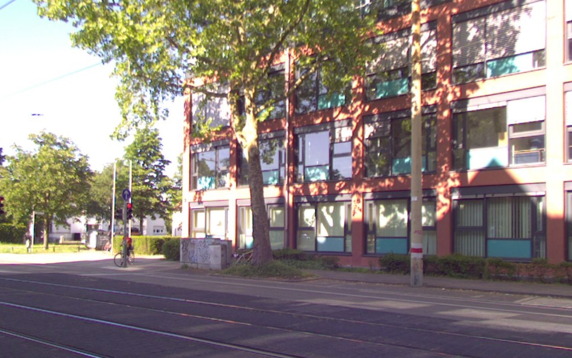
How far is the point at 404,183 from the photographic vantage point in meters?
22.6

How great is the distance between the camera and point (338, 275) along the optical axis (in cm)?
2155

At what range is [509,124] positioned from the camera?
2041cm

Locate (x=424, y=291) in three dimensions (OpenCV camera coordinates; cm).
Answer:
(420, 335, 1710)

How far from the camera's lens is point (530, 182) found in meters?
19.7

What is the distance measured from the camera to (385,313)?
10.3m

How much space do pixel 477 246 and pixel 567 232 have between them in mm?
3060

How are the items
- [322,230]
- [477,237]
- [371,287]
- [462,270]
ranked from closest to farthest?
[371,287] → [462,270] → [477,237] → [322,230]

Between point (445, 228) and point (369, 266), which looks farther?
point (369, 266)

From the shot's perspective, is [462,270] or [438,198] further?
[438,198]

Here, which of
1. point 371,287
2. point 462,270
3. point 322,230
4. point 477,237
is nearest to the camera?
point 371,287

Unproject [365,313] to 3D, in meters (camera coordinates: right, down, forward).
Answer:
(1.43, 2.40, 10.08)

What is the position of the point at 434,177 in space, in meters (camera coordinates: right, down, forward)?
(5.62, -0.03, 21.83)

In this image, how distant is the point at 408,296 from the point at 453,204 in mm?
6979

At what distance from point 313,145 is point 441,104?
6.75 meters

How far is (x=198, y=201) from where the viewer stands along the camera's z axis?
30140mm

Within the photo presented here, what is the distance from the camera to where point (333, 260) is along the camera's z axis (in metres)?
22.5

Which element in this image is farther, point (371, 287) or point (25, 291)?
point (371, 287)

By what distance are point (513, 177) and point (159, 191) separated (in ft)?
104

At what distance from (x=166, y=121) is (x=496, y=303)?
18.6 meters

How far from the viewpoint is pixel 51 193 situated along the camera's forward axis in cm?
3783

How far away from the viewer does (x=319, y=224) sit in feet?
83.8

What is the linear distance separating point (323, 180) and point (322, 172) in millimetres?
385
